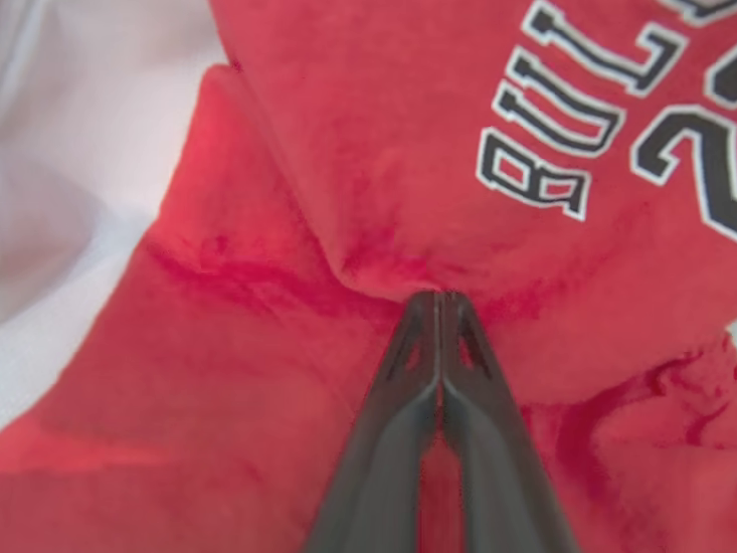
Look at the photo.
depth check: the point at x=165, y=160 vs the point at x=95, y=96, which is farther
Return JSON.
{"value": "point at x=165, y=160"}
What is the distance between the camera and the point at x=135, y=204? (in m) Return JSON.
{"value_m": 0.128}
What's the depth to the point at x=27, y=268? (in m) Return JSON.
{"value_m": 0.112}
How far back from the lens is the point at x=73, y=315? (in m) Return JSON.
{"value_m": 0.127}
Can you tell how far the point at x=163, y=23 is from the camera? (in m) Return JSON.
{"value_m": 0.110}
